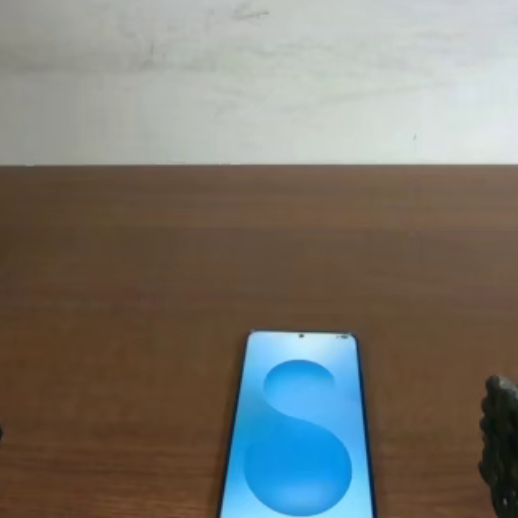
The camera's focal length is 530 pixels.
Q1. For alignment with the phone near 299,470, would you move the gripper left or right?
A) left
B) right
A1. B)

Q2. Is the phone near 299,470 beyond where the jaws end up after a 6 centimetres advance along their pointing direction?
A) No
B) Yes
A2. B)

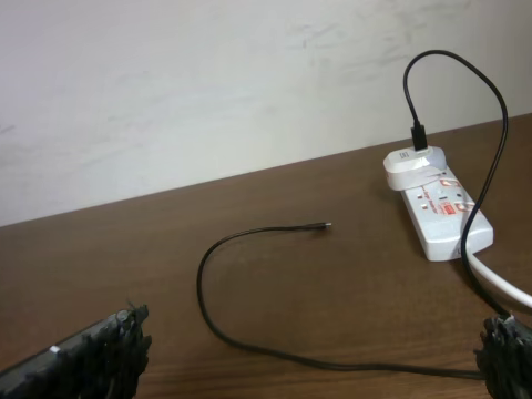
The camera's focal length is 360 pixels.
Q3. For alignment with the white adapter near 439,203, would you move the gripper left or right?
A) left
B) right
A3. B)

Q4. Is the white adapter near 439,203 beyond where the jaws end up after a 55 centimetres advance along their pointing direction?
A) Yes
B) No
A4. B)

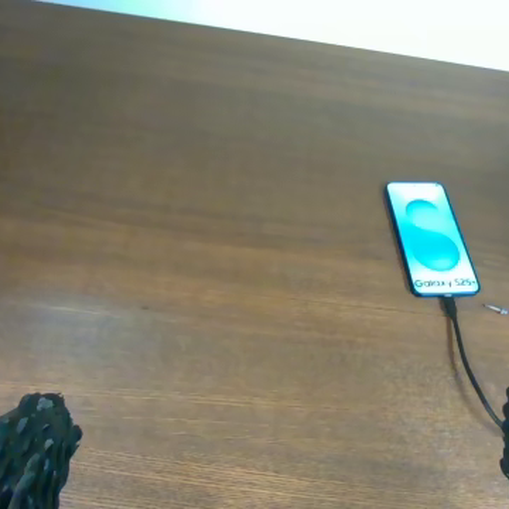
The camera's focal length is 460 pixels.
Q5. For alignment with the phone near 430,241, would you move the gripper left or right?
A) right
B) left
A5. A)

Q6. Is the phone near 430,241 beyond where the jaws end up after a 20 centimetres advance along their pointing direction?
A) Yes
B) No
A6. A)

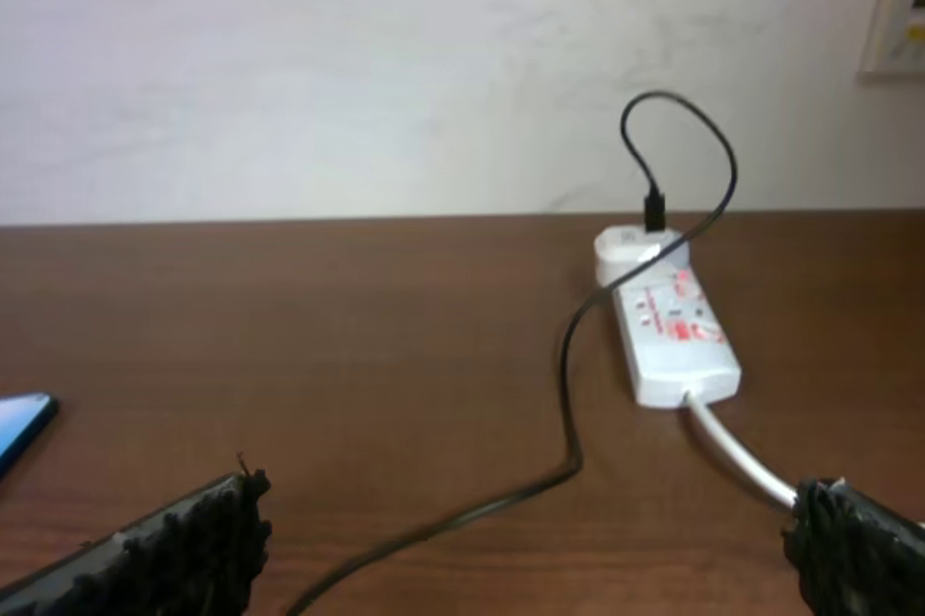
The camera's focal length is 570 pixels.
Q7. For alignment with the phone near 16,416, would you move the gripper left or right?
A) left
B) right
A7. A)

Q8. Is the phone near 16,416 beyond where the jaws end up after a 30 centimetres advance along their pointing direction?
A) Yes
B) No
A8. B)

